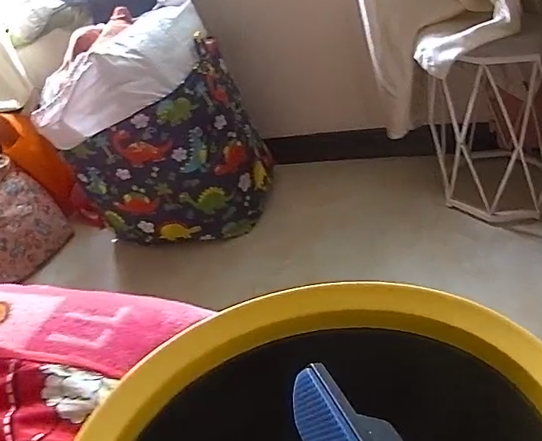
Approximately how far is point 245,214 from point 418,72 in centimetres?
59.5

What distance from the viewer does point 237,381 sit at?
0.913 feet

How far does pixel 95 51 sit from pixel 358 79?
726 mm

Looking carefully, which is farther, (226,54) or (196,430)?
(226,54)

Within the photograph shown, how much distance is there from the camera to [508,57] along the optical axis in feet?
2.948

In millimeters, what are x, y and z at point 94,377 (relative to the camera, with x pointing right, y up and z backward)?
(-119, -110, -314)

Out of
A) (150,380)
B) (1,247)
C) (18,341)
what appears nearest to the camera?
(150,380)

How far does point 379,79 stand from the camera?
3.808 feet

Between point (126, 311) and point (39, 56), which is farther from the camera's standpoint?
point (39, 56)

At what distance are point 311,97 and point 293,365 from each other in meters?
1.239

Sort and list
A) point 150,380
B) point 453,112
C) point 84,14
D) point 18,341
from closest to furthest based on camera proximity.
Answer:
1. point 150,380
2. point 18,341
3. point 453,112
4. point 84,14

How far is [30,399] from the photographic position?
305 millimetres

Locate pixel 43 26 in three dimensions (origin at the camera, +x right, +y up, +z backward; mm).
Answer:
(-769, 709, -1529)

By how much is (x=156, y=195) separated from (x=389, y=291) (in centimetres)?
101.2

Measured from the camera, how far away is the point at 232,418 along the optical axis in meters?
0.281

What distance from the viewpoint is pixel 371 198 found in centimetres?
133.6

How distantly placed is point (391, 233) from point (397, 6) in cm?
53.9

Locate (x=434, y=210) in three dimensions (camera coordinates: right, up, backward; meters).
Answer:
(0.427, 0.028, -1.225)

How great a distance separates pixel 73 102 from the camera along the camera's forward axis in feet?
3.531

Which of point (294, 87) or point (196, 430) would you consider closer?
point (196, 430)

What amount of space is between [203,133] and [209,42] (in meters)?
0.257

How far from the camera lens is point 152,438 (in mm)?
239

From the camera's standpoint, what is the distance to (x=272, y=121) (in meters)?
1.519
